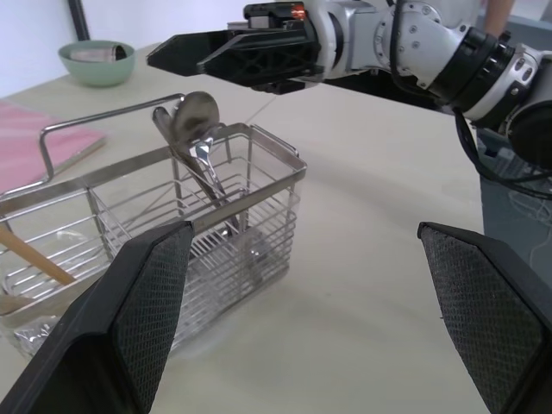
**Question:** Using depth, how far is point (135, 316) from point (514, 48)?
**Answer:** 31.1 centimeters or so.

**Question:** Quick one: depth of the metal spoon @ (197, 116)?
**Answer:** 25.2 centimeters, roughly.

**Question:** Determine whether point (140, 269) or point (454, 61) is closer to the camera.
**Answer:** Point (140, 269), I think.

**Question:** Where along the depth axis is point (307, 15), counting from the camera?
**Answer:** 23.5 centimeters.

**Question:** Measure the metal spoon @ (197, 116) to point (307, 15), straight line.
**Answer:** That's roughly 10.5 centimeters.

